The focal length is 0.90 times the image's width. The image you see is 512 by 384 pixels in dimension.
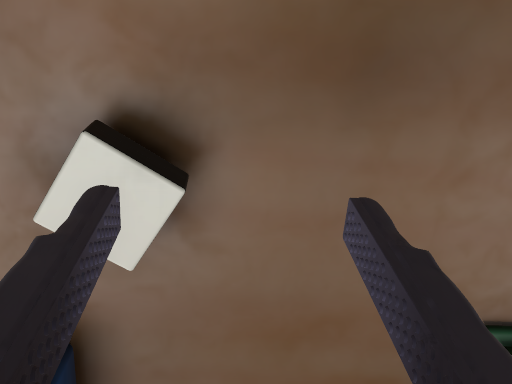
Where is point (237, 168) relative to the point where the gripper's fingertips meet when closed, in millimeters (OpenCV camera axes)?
(-2, -19, 68)

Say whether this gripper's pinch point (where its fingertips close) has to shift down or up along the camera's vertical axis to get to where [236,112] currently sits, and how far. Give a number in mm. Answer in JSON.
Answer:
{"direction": "up", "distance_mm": 46}

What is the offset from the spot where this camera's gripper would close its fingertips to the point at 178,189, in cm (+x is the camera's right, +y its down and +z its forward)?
(-2.6, -0.9, 3.5)

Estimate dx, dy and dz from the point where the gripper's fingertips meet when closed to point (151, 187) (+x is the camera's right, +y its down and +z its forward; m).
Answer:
(-0.038, -0.010, 0.034)

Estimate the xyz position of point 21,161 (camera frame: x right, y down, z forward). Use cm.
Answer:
(-11.5, -1.5, 22.8)

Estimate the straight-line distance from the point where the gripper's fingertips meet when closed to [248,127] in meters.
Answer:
0.072

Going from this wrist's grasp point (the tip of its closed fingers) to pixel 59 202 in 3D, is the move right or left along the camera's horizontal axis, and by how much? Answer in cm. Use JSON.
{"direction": "left", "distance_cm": 7.8}

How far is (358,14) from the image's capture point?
211 mm

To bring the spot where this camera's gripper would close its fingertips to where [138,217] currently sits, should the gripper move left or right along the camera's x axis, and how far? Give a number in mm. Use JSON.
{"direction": "left", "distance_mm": 45}

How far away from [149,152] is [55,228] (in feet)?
0.175

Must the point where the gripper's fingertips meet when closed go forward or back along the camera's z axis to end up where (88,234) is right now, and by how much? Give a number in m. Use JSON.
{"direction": "back", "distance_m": 0.040}

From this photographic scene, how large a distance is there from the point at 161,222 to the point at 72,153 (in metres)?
0.048

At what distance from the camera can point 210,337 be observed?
0.901 feet

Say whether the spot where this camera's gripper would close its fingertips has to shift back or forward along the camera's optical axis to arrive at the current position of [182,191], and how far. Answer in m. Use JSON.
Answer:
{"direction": "forward", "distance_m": 0.036}

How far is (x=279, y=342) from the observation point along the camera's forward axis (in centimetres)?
27.9

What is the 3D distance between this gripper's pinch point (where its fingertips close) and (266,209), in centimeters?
7.8

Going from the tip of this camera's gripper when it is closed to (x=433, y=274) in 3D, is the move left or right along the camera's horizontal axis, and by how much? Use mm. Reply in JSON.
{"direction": "right", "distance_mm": 54}

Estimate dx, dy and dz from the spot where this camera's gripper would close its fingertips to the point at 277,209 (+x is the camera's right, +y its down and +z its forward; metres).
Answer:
(0.019, 0.002, 0.078)

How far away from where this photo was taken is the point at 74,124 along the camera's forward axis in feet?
0.730
